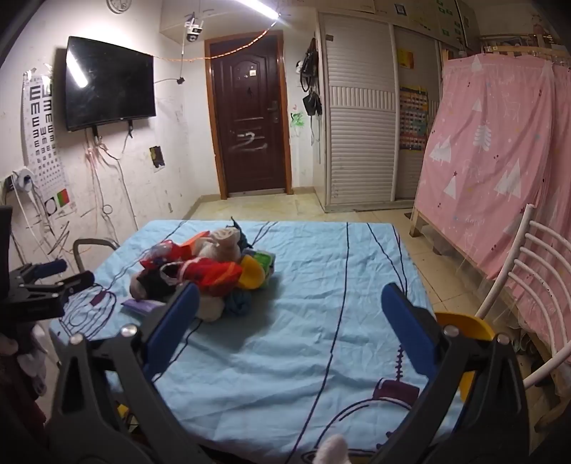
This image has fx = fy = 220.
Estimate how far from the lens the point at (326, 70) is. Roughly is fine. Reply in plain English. It's about 5 feet away.
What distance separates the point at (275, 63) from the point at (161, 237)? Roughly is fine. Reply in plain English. Looks like 8 feet.
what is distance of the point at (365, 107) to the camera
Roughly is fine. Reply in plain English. I'd say 6 feet.
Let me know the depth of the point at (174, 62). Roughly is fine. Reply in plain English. Close to 5 feet.
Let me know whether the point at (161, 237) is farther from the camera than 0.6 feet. Yep
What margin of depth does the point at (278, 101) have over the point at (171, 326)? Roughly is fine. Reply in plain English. 7 feet more distance.
